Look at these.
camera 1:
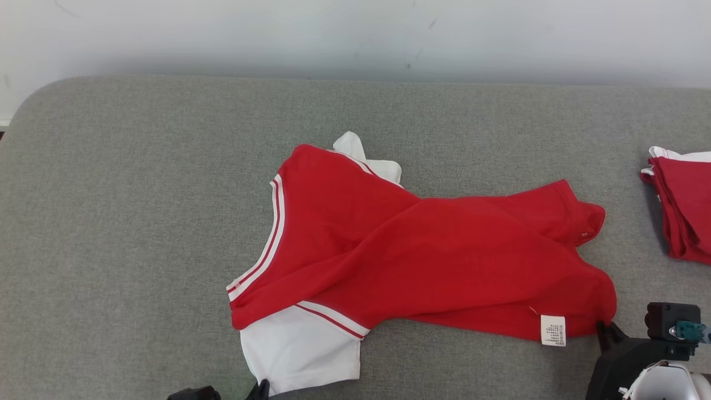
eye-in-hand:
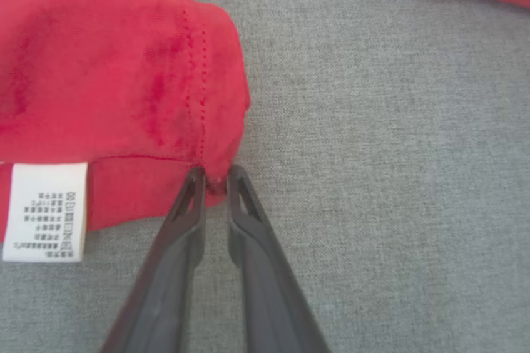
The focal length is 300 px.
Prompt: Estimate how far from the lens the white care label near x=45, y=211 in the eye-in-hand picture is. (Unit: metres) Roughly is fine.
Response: 0.10

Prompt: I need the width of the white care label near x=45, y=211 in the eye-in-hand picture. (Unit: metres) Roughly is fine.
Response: 0.03

